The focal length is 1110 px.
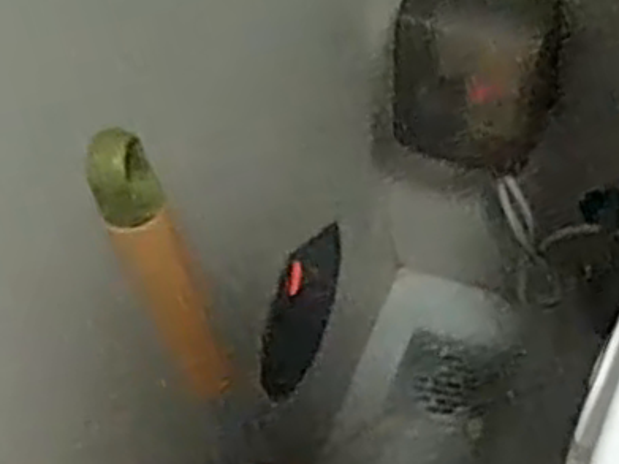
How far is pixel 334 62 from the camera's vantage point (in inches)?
33.03

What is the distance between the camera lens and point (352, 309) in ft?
3.251

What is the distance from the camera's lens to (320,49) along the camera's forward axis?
822 millimetres

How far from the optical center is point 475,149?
0.811 meters

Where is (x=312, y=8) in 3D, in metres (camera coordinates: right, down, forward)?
(0.004, -0.158, 0.802)

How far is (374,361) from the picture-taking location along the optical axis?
1.083 meters

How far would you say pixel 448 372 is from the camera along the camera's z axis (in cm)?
108.7

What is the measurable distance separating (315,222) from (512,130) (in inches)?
6.69

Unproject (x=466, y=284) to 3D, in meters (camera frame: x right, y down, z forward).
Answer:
(0.158, 0.053, 1.106)

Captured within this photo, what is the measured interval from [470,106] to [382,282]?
1.101ft

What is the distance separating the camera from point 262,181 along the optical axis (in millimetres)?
807

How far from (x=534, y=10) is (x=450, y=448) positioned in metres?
0.477

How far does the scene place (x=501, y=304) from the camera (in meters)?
1.102

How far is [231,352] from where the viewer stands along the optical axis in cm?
79.4

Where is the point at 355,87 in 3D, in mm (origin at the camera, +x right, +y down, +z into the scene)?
(36, -109, 850)

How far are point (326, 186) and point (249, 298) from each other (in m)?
0.115
